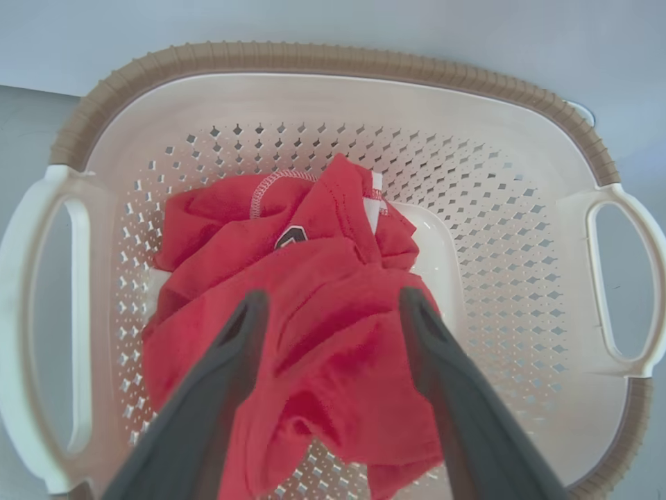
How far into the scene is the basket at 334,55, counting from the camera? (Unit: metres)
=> Depth: 0.149 metres.
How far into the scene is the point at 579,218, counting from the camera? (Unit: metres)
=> Depth: 0.184 metres.
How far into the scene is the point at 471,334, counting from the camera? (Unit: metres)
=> Depth: 0.250 metres.
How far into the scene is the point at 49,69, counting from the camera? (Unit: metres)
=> Depth: 0.178 metres.
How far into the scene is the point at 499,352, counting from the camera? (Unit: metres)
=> Depth: 0.228 metres.
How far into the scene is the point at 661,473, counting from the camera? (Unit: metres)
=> Depth: 0.378 metres.
